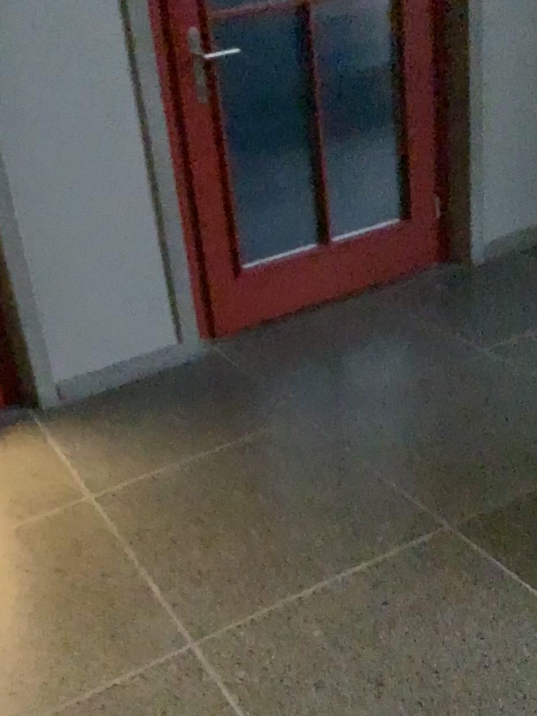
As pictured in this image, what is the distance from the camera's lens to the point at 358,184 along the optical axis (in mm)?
3766

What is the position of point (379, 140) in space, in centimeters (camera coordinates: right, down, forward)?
(45, -89, 376)

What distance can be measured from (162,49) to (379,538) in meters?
1.68

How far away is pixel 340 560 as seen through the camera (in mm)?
2186

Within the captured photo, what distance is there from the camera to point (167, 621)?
6.75ft

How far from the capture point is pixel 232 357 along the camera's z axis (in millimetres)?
3219

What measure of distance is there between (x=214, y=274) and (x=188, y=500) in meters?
1.08

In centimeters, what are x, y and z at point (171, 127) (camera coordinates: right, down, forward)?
(-32, -76, 303)

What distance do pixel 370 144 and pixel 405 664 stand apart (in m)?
2.40

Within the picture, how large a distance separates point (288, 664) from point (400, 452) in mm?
821

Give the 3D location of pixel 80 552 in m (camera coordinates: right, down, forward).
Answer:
(-0.47, 0.48, 2.32)

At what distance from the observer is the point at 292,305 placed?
3506mm

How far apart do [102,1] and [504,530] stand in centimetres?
187

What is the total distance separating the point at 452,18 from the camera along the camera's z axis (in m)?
3.38

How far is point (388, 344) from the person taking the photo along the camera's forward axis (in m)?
3.18

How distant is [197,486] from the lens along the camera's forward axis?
253 cm

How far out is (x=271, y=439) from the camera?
2.71 meters

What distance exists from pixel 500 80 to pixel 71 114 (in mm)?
1740
